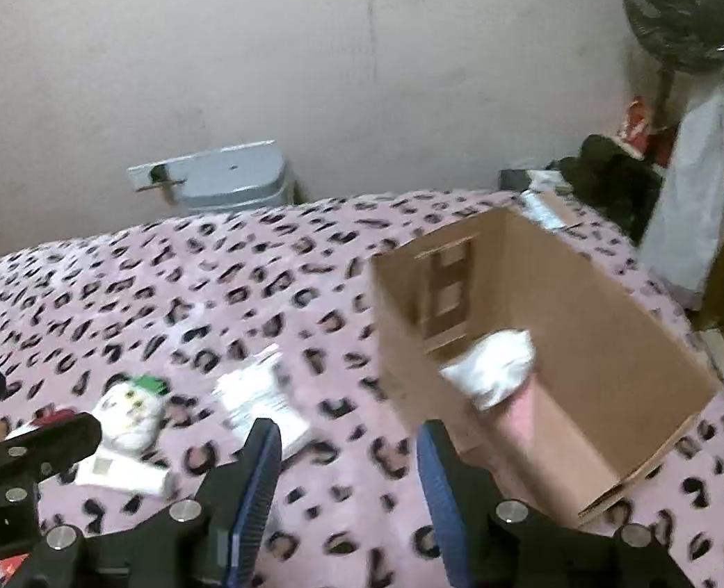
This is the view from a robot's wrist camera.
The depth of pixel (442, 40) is 105cm.
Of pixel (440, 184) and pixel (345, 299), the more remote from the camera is pixel (440, 184).
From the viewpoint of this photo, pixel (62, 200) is 127cm away.
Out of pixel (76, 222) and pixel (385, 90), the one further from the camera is pixel (76, 222).
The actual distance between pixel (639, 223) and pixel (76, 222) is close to 194cm.
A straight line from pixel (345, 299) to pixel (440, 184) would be 97cm long.
